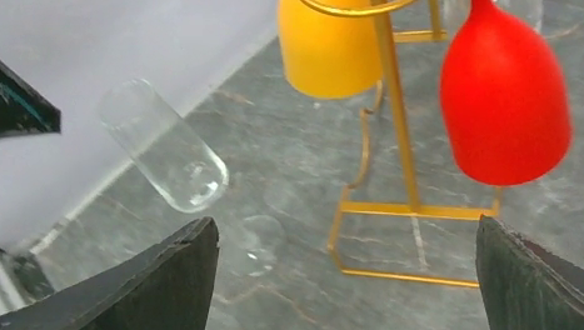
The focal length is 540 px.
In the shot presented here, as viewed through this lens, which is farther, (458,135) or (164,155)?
(164,155)

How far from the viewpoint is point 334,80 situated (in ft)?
1.35

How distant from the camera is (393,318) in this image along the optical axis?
1.634ft

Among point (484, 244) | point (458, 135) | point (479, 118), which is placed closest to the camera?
point (484, 244)

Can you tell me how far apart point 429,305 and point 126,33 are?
1.667 ft

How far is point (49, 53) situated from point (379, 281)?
471 millimetres

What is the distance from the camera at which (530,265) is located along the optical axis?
3.97 inches

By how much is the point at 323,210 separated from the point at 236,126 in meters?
0.19

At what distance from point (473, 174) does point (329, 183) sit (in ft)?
0.89

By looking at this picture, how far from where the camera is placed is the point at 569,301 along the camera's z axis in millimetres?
83

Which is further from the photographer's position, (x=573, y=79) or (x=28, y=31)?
(x=28, y=31)

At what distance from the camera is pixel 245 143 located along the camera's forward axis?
689mm

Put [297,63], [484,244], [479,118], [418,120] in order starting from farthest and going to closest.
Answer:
1. [418,120]
2. [297,63]
3. [479,118]
4. [484,244]

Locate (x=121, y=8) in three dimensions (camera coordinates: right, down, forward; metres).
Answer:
(-0.210, -0.197, 0.701)

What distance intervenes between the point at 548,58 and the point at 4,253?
0.71 metres

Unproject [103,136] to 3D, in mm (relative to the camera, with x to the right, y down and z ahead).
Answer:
(-256, -39, 773)

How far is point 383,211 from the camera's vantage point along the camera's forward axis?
0.51 meters

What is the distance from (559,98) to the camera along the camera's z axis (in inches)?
12.27

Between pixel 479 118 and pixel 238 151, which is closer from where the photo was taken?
pixel 479 118

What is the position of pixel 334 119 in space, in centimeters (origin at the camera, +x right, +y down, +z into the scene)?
(5.4, -5.6, 66.0)

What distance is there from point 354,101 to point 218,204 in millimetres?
206

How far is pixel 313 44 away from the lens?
393 millimetres

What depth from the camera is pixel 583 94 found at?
1.836 feet
